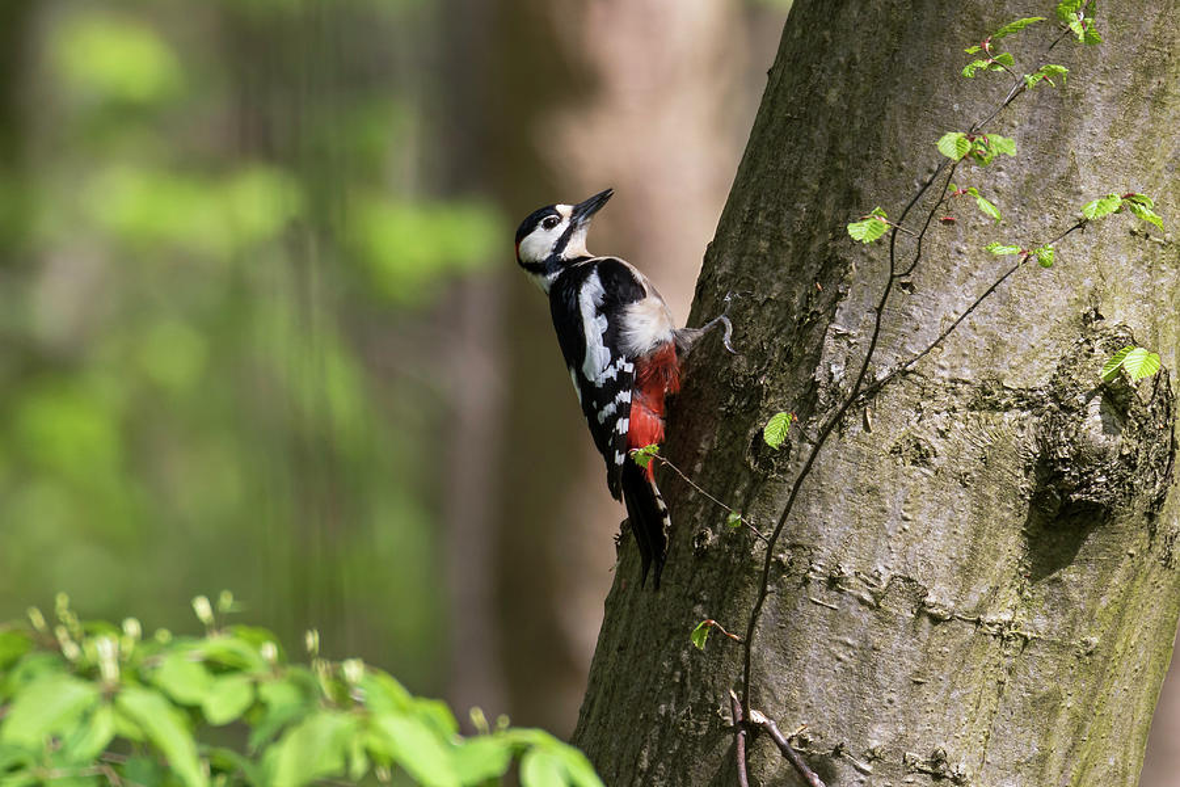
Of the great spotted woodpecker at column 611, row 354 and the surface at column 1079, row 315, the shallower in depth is the surface at column 1079, row 315.
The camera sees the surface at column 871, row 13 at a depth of 64cm.
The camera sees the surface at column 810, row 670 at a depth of 62cm.
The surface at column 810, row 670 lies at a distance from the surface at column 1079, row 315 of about 16cm.
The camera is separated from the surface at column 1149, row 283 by 62cm.
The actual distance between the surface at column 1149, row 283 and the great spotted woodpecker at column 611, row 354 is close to 34cm.
